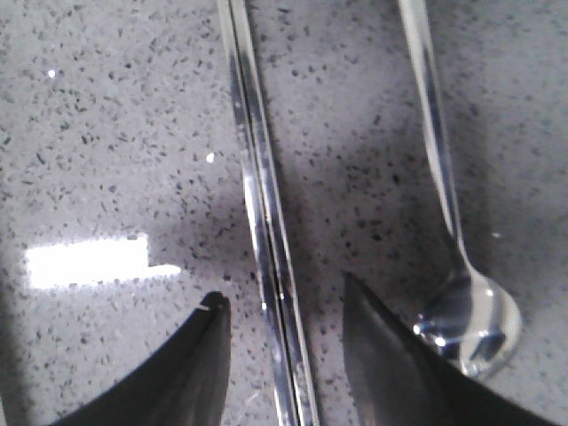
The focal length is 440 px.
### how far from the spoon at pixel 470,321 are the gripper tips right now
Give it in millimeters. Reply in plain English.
From the end effector fingertips to the spoon at pixel 470,321 it is 70 mm.

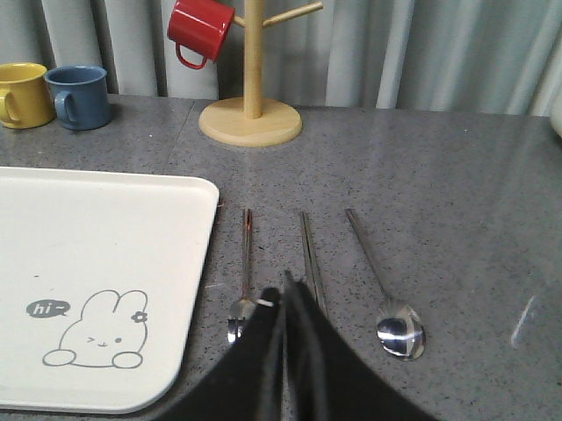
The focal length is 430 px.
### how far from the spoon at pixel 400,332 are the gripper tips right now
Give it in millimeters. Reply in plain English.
From the end effector fingertips to the spoon at pixel 400,332 it is 246 mm.

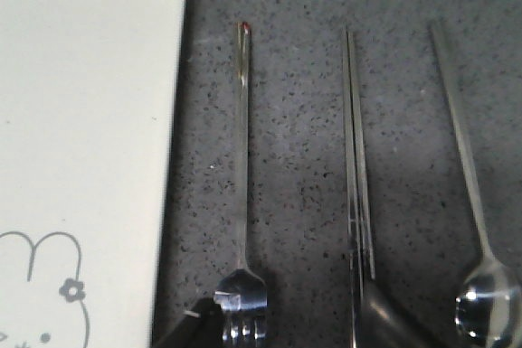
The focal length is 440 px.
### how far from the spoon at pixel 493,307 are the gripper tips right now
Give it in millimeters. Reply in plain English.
From the end effector fingertips to the spoon at pixel 493,307 it is 143 mm.

